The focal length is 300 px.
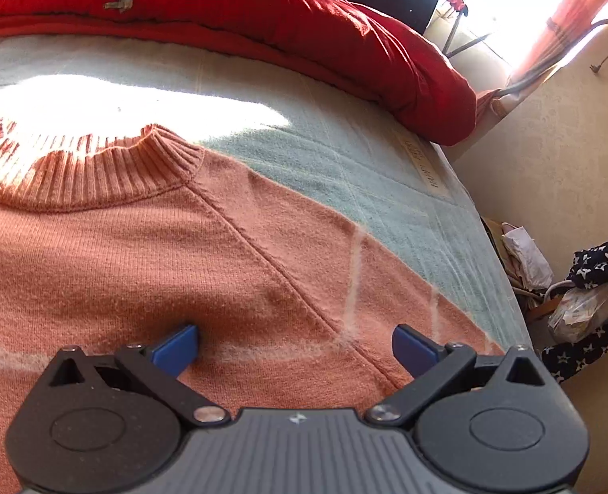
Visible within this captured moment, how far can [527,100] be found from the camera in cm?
117.9

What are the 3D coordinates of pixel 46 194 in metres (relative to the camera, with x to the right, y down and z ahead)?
(-0.150, -0.033, 0.125)

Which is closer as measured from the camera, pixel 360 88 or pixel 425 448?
pixel 425 448

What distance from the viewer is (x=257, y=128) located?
0.902 feet

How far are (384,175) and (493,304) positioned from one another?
25.4cm

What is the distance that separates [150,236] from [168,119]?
12.6cm

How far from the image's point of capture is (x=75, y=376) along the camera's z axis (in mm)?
71

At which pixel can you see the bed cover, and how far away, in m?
(340, 153), 0.334 m

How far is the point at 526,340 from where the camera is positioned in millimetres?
422

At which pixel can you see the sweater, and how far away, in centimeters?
(148, 249), 15.0 centimeters

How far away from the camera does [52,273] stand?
0.362 feet

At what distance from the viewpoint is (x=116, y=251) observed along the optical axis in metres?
0.139

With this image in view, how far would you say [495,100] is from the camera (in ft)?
4.412

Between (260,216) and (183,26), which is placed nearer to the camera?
(260,216)

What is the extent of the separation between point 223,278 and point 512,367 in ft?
0.479

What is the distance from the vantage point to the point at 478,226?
0.519 meters

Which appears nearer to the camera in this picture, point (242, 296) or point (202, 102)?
point (242, 296)

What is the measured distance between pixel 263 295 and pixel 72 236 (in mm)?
117

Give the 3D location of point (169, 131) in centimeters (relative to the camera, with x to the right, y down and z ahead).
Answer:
(-9.7, -8.5, 19.1)
